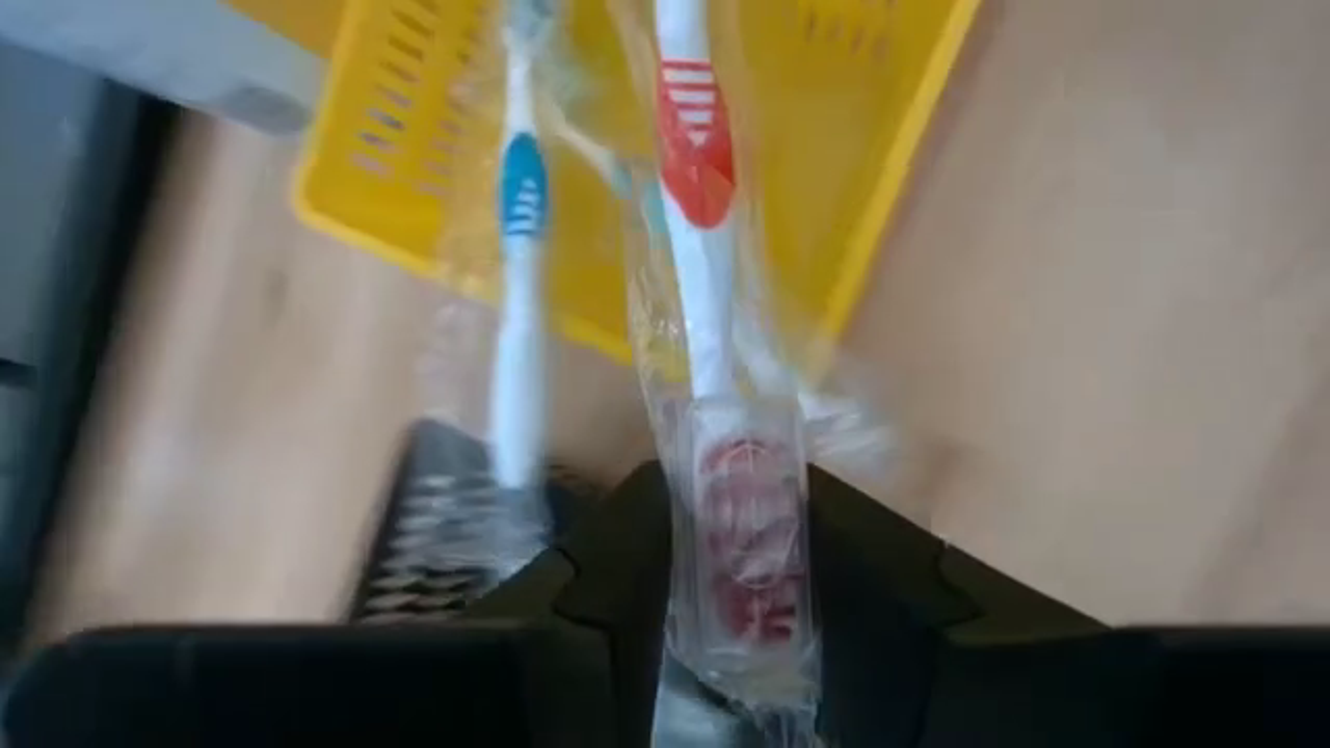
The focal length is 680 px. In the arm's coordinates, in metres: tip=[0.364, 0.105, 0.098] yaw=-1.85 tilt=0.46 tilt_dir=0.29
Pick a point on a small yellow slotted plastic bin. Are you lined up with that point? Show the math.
Small yellow slotted plastic bin: at (846, 59)
Spot straight below the gripper: (732, 497)
Error right in the picture ≈ 0.018 m
Error up in the picture ≈ 0.113 m
Picture right, in the arm's axes = (cos(yaw), sin(yaw)) = (cos(-1.85), sin(-1.85)) = (-0.276, -0.961)
Picture up, in the arm's axes = (-sin(yaw), cos(yaw)) = (0.961, -0.276)
Move = error right * picture right + error up * picture up = 0.018 * (-0.276, -0.961) + 0.113 * (0.961, -0.276) = (0.104, -0.048) m
Goal = tip + move = (0.364, 0.105) + (0.104, -0.048) = (0.468, 0.057) m
Distance to move = sqrt(0.104^2 + (-0.048)^2) = 0.115 m
Lined up (within 0.02 m)? 0.115 >= 0.02, so no
